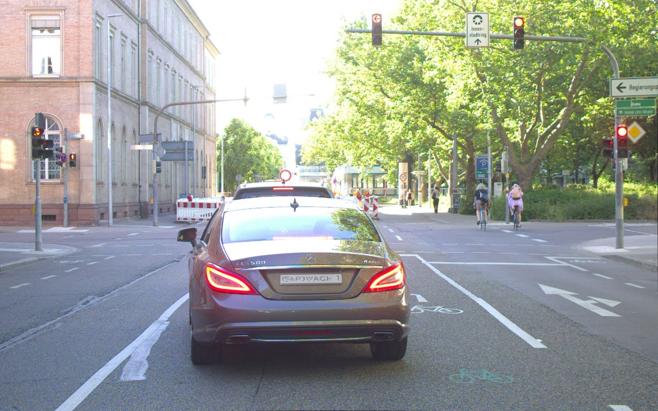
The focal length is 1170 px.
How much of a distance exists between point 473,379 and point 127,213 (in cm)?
4498

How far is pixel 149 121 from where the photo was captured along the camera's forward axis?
60017 millimetres

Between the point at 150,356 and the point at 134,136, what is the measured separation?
152 feet

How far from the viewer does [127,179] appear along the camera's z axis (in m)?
53.6

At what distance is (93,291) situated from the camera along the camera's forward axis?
17.9m

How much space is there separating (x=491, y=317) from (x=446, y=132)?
201 feet

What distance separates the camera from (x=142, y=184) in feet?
189

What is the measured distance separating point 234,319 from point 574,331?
499 cm

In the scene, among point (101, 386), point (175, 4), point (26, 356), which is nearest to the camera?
point (101, 386)

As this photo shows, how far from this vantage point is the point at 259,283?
30.2ft

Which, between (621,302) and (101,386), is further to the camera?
(621,302)

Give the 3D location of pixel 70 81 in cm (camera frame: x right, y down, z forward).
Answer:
(-1043, -484, 4782)

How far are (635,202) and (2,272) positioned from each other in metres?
34.8

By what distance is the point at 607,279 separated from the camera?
2072cm

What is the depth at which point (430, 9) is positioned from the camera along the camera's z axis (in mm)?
52312

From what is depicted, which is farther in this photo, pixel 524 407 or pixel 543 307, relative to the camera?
pixel 543 307

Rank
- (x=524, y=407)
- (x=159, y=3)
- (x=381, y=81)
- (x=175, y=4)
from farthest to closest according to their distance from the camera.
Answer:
(x=381, y=81)
(x=175, y=4)
(x=159, y=3)
(x=524, y=407)

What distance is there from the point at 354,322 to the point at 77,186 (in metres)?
40.0

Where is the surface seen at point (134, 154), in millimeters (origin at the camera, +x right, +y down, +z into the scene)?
(-9227, -2247, 56340)

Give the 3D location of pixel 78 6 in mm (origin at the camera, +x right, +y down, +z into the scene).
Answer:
(-10093, -7880, 47813)

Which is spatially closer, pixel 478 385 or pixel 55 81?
pixel 478 385

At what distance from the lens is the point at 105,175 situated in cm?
4791

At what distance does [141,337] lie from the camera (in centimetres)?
1224
